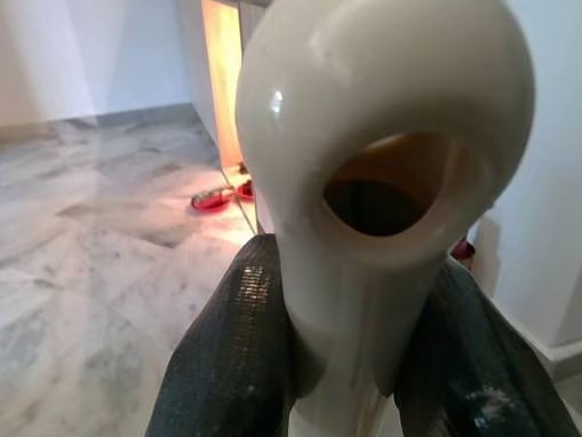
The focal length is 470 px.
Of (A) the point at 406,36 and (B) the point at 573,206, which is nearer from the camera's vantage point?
(A) the point at 406,36

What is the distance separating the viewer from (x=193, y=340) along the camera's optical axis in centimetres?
6.5

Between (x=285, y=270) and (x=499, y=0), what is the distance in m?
0.047

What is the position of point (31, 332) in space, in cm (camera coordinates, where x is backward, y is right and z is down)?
(-121.9, -67.2, 29.5)

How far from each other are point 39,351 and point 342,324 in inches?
51.12

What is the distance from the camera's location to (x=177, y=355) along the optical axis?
65mm

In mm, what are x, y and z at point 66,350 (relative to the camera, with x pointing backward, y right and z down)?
(-1155, -551, 326)

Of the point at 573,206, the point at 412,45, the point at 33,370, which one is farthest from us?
the point at 33,370

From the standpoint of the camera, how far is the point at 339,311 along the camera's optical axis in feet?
0.202

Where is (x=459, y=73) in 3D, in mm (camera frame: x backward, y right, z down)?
(-57, 21, -18)

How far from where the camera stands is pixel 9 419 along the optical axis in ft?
3.264

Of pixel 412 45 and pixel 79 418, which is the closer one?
pixel 412 45

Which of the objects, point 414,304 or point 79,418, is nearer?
point 414,304

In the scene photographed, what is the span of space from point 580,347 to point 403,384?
43.26 inches

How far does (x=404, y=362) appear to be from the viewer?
7.5 centimetres

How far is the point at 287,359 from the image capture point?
6.5 cm

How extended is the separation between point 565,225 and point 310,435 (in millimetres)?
947

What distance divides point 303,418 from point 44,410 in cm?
112.8

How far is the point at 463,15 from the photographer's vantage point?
57 millimetres

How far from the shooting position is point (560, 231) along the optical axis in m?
0.890

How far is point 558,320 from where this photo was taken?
0.923 metres

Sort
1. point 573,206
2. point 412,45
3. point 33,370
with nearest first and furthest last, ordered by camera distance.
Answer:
point 412,45 → point 573,206 → point 33,370

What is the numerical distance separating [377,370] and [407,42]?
47mm
